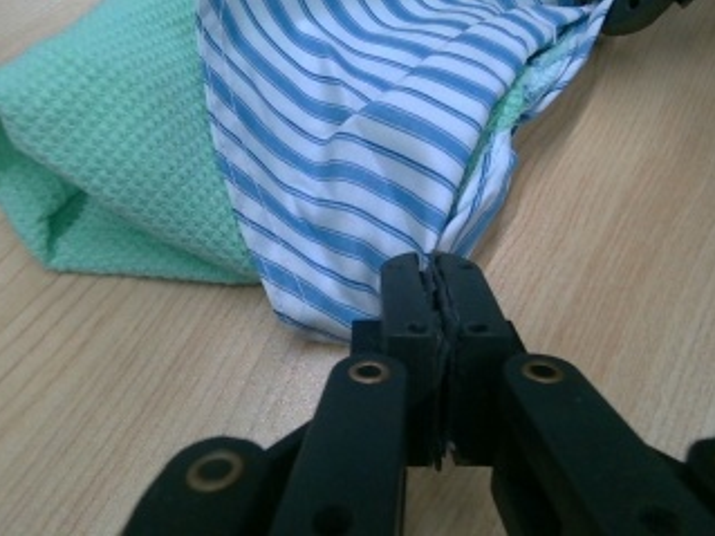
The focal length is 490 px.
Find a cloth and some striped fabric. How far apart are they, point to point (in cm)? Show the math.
Cloth: pixel (81, 133), depth ≈ 10.5 cm
Striped fabric: pixel (359, 84), depth ≈ 12.7 cm
Difference across the image ≈ 6.2 cm
Depth difference = 12.7 − 10.5 = 2.2 cm
Straight-line distance = √(difference across the image² + depth difference²) = √(6.2² + 2.2²) = 6.6 cm
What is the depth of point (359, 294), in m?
0.100
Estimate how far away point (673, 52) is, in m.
0.158
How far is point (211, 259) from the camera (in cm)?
11.9
